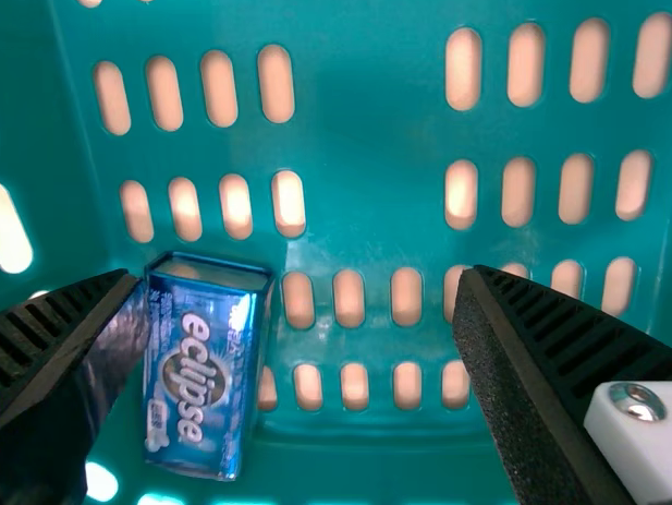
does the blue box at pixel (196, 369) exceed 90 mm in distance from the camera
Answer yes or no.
yes
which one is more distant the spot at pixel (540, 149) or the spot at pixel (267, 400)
the spot at pixel (267, 400)
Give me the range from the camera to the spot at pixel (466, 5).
118 mm
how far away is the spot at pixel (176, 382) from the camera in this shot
145 mm
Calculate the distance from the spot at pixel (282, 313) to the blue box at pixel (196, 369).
35 mm
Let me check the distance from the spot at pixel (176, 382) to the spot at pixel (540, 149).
141 mm
